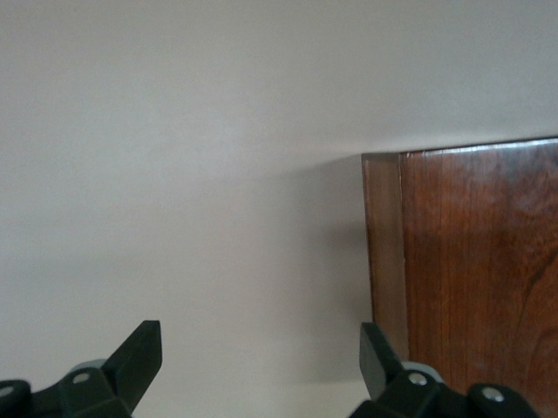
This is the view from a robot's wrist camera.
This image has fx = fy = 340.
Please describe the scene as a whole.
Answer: A glossy, reddish-brown wooden object with straight edges stands at the right, against a plain, pale surface on which a soft shadow falls. Two black gripper fingers with visible metallic fasteners extend into the view from the lower edge, spaced well apart.
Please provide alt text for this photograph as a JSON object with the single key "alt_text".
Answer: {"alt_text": "Two black gripper fingers in front of a pale surface, with a glossy reddish-brown wooden object at the right."}
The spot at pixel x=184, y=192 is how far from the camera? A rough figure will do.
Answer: ~57 centimeters
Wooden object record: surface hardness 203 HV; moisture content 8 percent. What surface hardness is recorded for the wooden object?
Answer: The recorded surface hardness of the wooden object is 203 HV.
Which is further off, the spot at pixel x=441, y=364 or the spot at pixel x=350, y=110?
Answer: The spot at pixel x=350, y=110
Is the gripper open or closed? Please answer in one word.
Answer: Open
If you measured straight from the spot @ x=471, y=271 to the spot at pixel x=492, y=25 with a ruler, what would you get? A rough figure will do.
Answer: ~39 centimeters
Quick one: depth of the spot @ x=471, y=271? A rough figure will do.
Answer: ~35 centimeters
